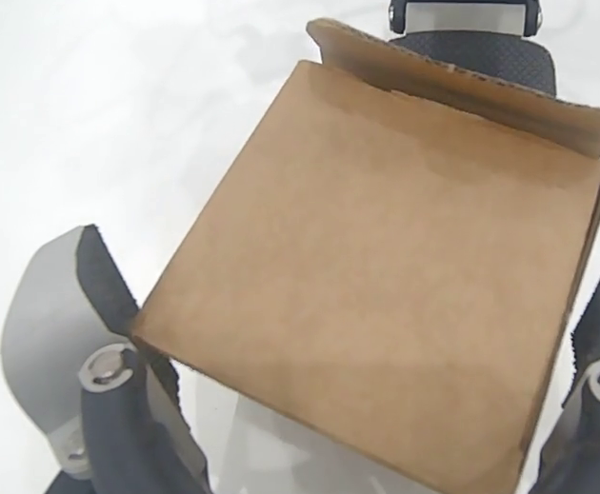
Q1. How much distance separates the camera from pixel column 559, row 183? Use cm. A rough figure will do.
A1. Roughly 11 centimetres

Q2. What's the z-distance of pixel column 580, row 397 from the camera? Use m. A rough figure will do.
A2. Roughly 0.08 metres

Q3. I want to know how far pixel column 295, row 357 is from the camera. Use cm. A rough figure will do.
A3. Roughly 10 centimetres

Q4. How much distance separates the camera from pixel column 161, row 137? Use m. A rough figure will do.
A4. Roughly 0.24 metres

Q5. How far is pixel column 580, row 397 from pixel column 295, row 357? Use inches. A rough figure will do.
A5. Roughly 2 inches

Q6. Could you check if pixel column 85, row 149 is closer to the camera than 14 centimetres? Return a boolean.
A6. False

